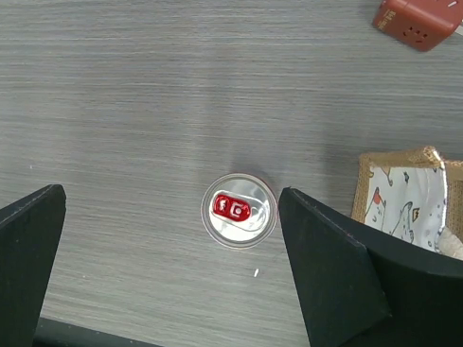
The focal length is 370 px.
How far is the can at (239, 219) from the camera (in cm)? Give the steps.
Real size: about 5.1 cm
Endpoints: (239, 173), (239, 248)
Size in pixels = 248 - 173 = 75 px
Depth = focal length * real size / size in pixels = 370 * 5.1 / 75 = 25.2 cm
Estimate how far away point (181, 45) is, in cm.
40.3
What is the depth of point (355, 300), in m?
0.087
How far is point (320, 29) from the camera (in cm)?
36.8
